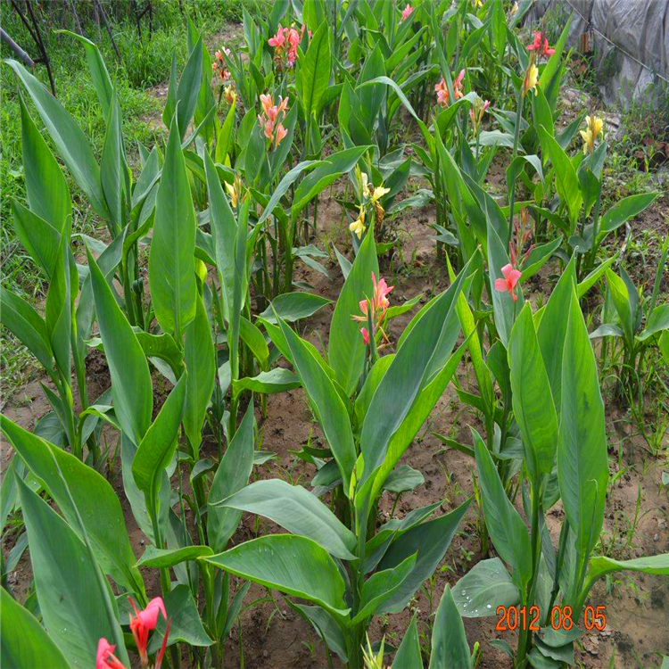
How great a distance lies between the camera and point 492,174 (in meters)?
2.94

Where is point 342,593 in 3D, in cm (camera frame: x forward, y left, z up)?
(106, -1, -38)

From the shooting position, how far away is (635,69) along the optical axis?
347 centimetres

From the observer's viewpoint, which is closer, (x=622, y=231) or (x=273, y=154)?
(x=273, y=154)

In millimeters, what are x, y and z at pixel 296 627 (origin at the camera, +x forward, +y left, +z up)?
(1429, 75, -579)

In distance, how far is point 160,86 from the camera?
3977 millimetres

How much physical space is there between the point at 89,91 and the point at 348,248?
1.88m

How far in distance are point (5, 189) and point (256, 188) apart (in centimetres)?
123

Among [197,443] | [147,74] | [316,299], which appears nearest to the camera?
[197,443]

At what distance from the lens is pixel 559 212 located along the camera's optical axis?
2318 millimetres

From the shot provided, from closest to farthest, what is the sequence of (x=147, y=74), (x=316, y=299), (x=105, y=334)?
(x=105, y=334) < (x=316, y=299) < (x=147, y=74)

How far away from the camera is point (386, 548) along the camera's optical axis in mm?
1205

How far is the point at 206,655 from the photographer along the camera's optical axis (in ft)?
4.18

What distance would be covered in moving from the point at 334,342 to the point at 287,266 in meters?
0.72

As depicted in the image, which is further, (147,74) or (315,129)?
(147,74)

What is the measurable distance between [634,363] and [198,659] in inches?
52.1

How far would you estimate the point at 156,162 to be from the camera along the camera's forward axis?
1.81 meters

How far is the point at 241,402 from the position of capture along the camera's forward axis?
192 cm

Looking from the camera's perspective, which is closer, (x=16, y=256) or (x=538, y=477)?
(x=538, y=477)

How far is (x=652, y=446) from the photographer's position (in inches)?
70.7

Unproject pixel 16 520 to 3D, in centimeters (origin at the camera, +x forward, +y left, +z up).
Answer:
(157, 69, -40)

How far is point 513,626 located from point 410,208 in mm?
1720

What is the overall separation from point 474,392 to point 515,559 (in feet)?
2.67
